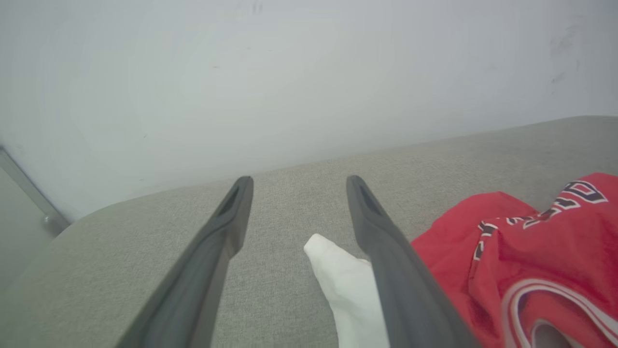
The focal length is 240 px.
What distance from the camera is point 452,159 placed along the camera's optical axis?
0.364 meters

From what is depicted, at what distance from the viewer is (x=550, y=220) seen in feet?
0.543

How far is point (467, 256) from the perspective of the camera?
0.186 m

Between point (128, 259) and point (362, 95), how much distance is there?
52.5 cm

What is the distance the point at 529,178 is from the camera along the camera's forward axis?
0.298m

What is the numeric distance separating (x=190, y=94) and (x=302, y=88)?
0.803 ft

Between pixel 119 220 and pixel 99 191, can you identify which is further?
pixel 99 191

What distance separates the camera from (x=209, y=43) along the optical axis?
0.468m

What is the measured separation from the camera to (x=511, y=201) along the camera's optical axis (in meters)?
0.226

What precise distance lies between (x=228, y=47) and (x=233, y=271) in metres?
0.428

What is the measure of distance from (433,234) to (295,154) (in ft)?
1.381

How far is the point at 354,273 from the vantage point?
17.8cm

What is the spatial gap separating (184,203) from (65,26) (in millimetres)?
420

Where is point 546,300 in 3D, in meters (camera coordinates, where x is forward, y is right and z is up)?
(0.144, 0.157, -0.089)

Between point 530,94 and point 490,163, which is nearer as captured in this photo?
point 490,163

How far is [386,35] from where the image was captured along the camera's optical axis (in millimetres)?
498

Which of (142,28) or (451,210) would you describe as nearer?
(451,210)

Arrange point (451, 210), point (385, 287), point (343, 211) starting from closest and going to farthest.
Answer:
point (385, 287) < point (451, 210) < point (343, 211)

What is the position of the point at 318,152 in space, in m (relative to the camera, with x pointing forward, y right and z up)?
(0.615, 0.029, 0.036)

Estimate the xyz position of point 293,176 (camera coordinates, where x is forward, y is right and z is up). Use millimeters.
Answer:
(397, -24, -17)

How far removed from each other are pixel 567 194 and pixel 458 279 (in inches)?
4.58

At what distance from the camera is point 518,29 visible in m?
0.522

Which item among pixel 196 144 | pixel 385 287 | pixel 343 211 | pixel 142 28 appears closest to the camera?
pixel 385 287
